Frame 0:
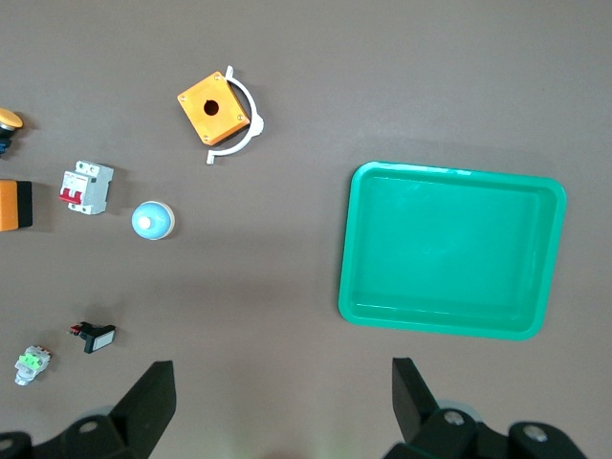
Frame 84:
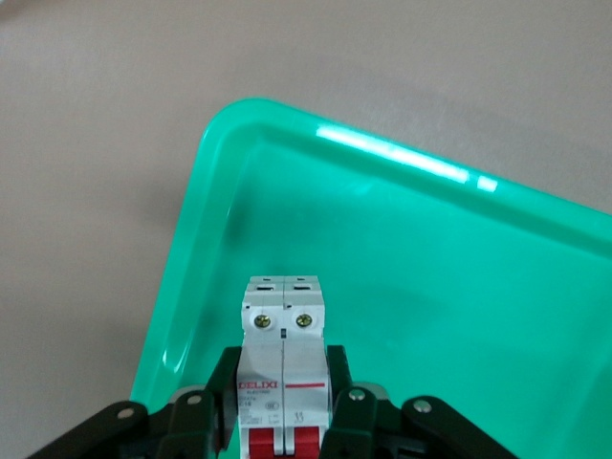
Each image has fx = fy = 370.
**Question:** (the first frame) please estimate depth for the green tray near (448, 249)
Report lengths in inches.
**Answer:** Around 24 inches.

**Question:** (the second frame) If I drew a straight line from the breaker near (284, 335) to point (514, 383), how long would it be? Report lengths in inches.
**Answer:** It comes to 8 inches.

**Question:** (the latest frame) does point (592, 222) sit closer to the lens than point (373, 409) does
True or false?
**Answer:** false

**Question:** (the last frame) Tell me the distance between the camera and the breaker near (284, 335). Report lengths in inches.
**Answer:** I'd estimate 6 inches.

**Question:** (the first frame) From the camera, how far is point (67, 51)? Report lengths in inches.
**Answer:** Close to 23 inches.

